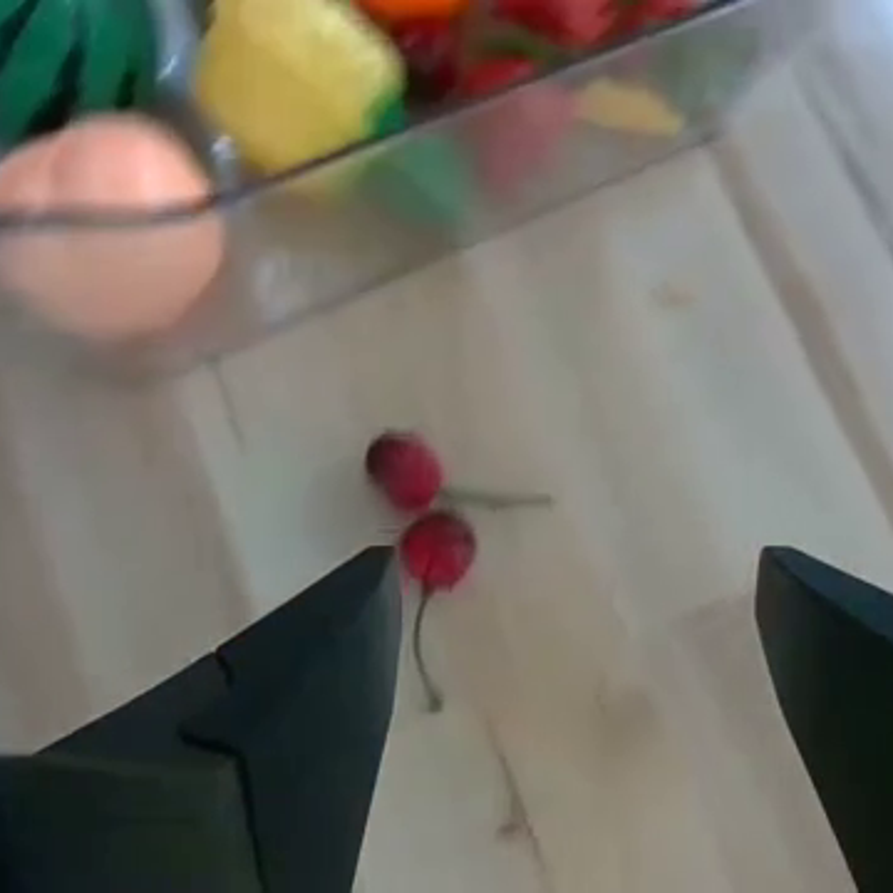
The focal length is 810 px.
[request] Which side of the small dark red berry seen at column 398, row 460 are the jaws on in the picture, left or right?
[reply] right
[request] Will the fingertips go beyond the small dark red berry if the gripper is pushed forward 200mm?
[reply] yes
